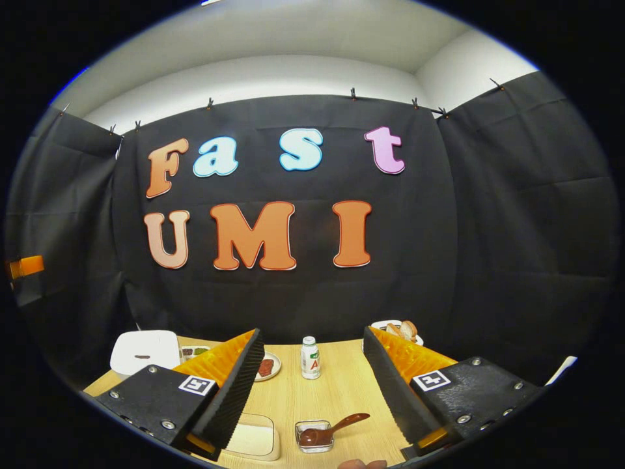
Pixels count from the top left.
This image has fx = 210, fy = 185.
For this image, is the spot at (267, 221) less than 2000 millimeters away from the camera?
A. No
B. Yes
B. Yes
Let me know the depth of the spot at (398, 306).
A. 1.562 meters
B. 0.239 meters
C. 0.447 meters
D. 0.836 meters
D. 0.836 meters
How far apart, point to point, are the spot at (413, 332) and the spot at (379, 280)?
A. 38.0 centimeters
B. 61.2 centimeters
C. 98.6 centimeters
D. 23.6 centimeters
A. 38.0 centimeters
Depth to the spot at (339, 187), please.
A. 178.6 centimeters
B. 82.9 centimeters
B. 82.9 centimeters
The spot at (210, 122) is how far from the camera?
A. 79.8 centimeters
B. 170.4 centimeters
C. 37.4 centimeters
A. 79.8 centimeters
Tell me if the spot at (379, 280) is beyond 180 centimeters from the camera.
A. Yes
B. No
B. No
